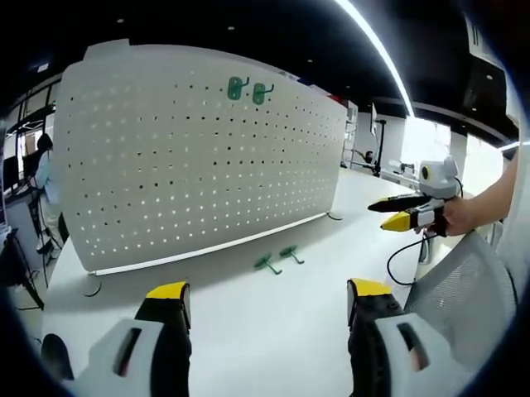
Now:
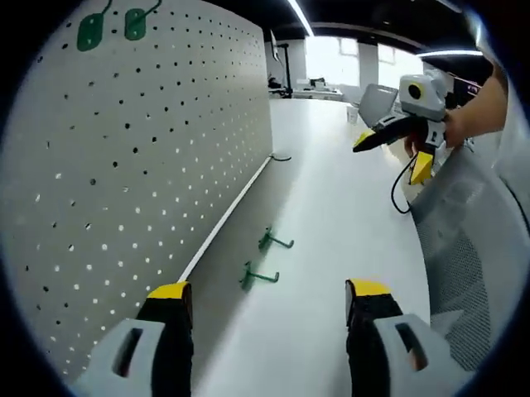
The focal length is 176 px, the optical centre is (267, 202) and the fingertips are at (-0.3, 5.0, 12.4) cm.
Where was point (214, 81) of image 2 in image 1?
[297, 143]
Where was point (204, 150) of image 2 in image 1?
[270, 184]
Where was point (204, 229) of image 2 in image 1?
[245, 230]
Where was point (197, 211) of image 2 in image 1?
[247, 216]
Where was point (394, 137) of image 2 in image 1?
[406, 210]
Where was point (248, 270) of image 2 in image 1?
[266, 260]
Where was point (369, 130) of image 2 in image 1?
[386, 198]
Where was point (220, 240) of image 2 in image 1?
[255, 242]
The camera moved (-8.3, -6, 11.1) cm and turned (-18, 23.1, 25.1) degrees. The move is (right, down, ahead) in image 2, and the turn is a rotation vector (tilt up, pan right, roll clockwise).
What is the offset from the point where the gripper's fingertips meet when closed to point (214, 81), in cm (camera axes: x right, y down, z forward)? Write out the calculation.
Match in image 1: (297, 143)
Lens distortion: too large to triangulate
Depth by eye ≈ 20.0 cm
Right of the camera ≈ -7.6 cm
Down from the camera ≈ -17.4 cm
From the fingertips = (right, down, depth) − fingertips = (-7.6, -17.4, 20.0) − (-0.3, 5.0, 12.4) = (-7.3, -22.4, 7.6) cm
Between the fingers? no
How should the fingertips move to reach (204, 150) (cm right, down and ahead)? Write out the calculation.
Match in image 1: (270, 184)
Lens distortion: too large to triangulate
Depth by eye ≈ 22.4 cm
Right of the camera ≈ -8.6 cm
Down from the camera ≈ -7.1 cm
From the fingertips = (right, down, depth) − fingertips = (-8.6, -7.1, 22.4) − (-0.3, 5.0, 12.4) = (-8.3, -12.1, 10.0) cm
Between the fingers? no
